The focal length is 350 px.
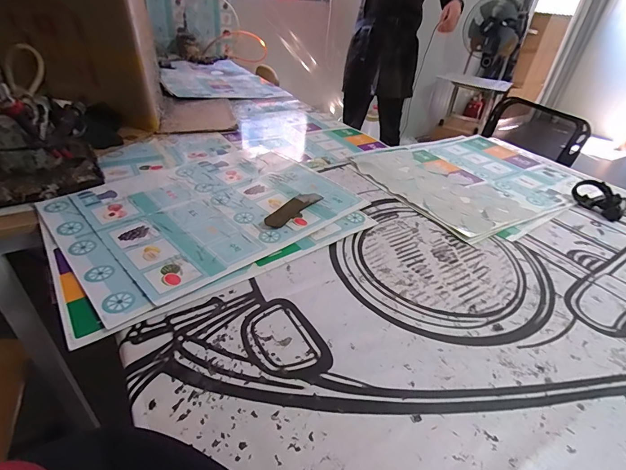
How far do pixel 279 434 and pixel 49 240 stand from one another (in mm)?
485

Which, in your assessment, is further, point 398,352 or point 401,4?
point 401,4

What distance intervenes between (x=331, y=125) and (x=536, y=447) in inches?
39.70

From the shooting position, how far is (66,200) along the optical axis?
0.64 m

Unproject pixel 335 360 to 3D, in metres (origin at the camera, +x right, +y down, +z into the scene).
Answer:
(0.028, 0.157, 0.432)

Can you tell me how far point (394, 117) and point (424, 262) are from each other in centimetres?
155.1

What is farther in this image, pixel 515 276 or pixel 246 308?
pixel 515 276

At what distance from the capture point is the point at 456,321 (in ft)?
1.63

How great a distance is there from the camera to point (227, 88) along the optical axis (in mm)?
1410

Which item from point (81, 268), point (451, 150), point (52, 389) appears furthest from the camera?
point (451, 150)

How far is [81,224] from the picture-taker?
0.60m

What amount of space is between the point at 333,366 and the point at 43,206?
23.56 inches

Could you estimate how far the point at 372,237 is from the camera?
650mm

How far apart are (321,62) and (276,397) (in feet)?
7.70

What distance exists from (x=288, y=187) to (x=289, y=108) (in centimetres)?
61.0

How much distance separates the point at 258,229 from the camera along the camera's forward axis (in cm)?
64.0

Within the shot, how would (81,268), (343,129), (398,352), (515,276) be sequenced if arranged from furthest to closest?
(343,129) > (515,276) > (81,268) > (398,352)

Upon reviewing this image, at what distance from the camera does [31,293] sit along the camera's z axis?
67.0 centimetres

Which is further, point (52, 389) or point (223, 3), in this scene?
point (223, 3)

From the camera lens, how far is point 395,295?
1.742 feet

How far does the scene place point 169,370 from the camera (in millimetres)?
403

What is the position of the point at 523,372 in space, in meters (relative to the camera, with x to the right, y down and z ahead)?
(0.264, 0.172, 0.434)

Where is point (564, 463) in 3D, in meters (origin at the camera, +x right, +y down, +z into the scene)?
(0.253, 0.229, 0.349)
